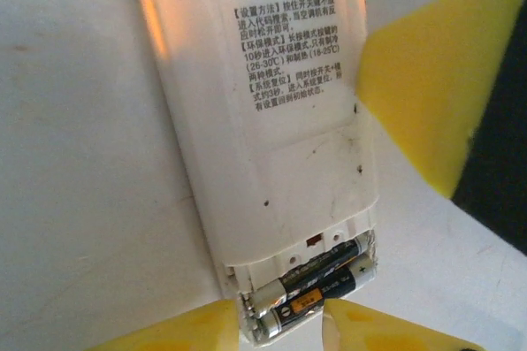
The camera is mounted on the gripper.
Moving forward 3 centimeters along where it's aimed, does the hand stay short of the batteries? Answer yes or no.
no
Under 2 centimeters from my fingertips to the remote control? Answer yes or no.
no
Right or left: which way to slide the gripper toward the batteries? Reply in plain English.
Right, that's it.
